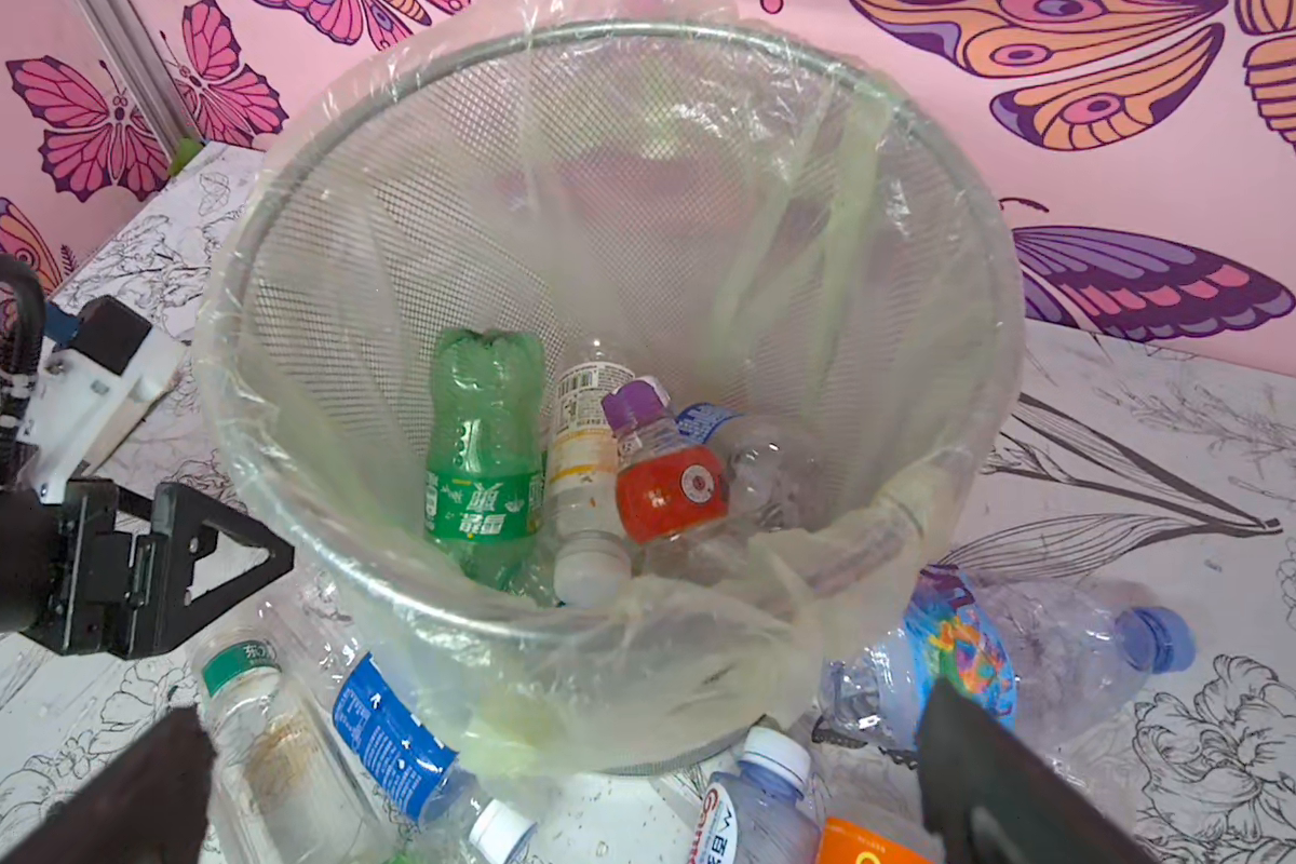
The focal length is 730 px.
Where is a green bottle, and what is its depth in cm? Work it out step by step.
Location: (478, 458)
Edge pixels: (428, 457), (541, 461)
Size in pixels = sqrt((541 - 428)^2 + (461 - 457)^2) = 113 px
Real size ≈ 5.7 cm
Distance = focal length * real size / size in pixels = 730 * 5.7 / 113 = 36.8 cm
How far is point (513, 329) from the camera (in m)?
0.420
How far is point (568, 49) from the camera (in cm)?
33.4
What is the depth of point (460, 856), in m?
0.359
